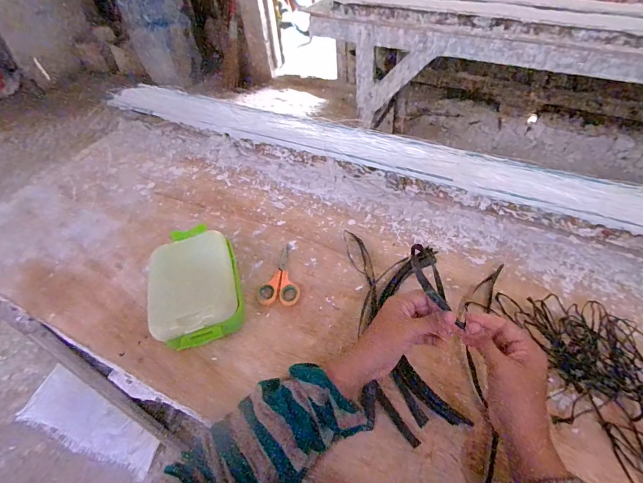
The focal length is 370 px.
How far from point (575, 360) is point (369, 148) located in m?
0.458

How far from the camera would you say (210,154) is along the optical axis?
0.807m

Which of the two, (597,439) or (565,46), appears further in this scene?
(565,46)

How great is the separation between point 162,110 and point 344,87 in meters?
2.057

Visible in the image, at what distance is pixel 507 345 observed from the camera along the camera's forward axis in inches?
14.87

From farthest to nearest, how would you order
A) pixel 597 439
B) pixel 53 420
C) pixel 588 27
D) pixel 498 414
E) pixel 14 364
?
pixel 14 364 > pixel 53 420 > pixel 588 27 > pixel 597 439 > pixel 498 414

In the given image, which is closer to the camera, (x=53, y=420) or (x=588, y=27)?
(x=588, y=27)

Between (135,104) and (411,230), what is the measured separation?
762mm

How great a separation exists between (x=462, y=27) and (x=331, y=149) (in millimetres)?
901

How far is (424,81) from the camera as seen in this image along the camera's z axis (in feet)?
7.722

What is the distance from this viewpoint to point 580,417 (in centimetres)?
41.2

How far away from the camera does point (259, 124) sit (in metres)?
0.782

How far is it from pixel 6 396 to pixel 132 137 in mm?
1135

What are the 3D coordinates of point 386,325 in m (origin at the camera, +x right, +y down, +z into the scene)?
(0.074, 0.097, 0.420)

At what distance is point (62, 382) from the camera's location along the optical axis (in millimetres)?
1289

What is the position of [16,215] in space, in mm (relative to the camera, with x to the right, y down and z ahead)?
(-586, -51, 705)

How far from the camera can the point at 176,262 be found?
512 mm

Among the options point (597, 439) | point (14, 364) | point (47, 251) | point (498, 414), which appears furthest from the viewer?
point (14, 364)

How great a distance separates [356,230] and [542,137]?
200.7 centimetres

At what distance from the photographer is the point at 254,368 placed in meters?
0.480

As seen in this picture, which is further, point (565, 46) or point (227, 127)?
point (565, 46)

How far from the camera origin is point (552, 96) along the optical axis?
2.185 meters

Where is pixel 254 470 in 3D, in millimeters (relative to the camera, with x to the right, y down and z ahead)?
(-67, 226, 363)
